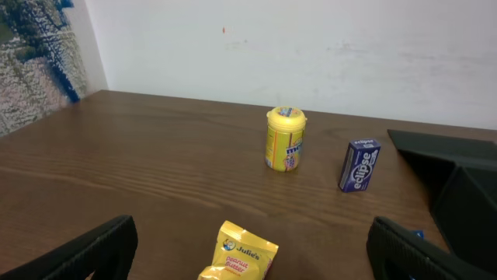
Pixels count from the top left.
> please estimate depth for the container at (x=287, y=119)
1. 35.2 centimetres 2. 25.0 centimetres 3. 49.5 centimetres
1. 35.2 centimetres
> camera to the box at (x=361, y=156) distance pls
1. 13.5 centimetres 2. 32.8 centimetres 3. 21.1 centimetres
2. 32.8 centimetres
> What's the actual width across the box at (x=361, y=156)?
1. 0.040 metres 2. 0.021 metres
1. 0.040 metres
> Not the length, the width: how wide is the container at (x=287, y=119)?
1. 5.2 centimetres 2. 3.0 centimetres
1. 5.2 centimetres
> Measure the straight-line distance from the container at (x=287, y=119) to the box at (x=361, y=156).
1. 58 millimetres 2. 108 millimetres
2. 108 millimetres
